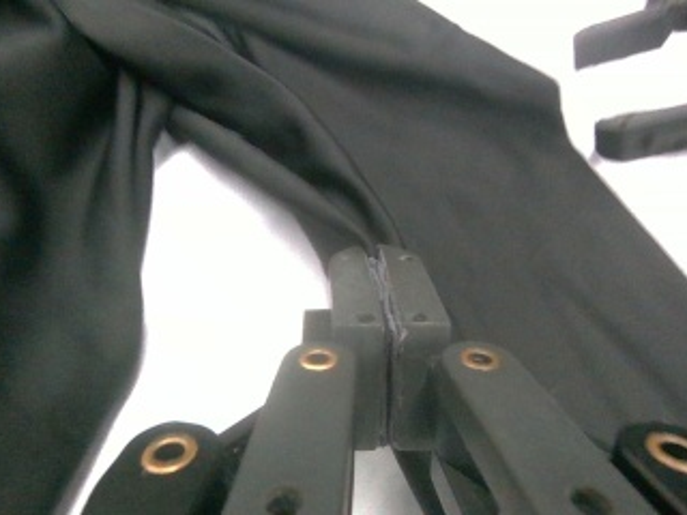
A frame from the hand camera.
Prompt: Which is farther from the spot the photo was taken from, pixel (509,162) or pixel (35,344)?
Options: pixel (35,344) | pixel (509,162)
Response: pixel (509,162)

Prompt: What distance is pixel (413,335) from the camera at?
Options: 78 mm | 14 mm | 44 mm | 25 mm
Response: 78 mm

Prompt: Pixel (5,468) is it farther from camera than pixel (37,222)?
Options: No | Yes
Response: No

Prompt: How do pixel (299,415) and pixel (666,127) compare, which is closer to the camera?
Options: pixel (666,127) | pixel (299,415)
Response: pixel (299,415)

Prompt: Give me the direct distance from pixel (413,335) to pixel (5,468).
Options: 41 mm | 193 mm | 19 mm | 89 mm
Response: 89 mm

